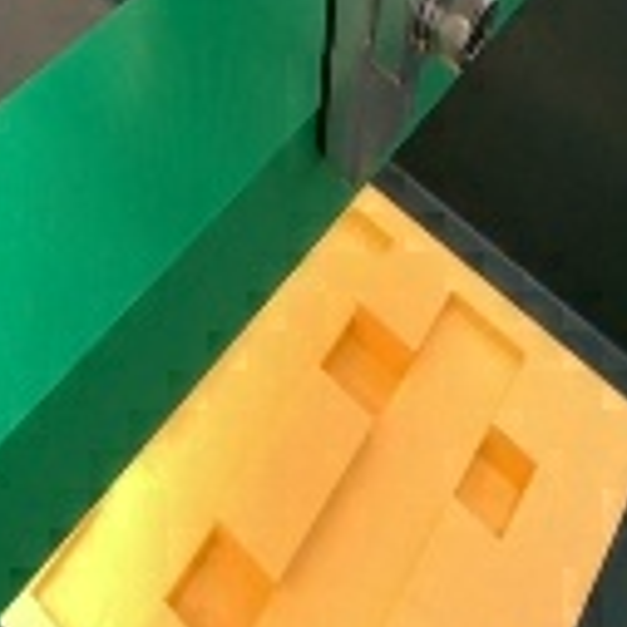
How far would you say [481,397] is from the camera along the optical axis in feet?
1.21

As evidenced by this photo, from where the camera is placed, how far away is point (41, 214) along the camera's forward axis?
108 mm

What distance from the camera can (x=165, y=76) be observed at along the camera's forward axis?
123mm

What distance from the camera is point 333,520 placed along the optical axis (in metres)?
0.34

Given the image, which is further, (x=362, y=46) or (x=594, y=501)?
(x=594, y=501)

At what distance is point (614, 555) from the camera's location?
39.4 cm

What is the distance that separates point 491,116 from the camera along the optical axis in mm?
417

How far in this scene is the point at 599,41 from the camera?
0.36m

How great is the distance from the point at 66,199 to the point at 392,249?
0.28 metres

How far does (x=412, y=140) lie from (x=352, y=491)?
0.593ft

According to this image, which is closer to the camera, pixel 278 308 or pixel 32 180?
pixel 32 180

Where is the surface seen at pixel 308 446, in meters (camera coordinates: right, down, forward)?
(-0.003, 0.043, 0.341)

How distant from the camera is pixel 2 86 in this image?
466 mm

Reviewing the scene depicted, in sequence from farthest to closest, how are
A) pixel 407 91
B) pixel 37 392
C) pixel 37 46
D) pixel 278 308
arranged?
pixel 37 46
pixel 278 308
pixel 407 91
pixel 37 392

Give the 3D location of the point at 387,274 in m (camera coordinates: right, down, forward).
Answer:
(0.035, -0.015, 0.379)

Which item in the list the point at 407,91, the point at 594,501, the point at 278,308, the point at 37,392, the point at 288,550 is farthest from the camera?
the point at 278,308

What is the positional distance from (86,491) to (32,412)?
0.02 m

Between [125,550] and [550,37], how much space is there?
0.870 feet

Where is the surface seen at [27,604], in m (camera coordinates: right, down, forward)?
(-0.114, 0.087, 0.306)

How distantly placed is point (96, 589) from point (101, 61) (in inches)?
9.17

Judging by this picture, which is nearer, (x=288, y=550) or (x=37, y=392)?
(x=37, y=392)

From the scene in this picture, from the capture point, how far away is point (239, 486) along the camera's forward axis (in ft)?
1.09

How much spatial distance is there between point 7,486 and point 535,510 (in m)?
0.28
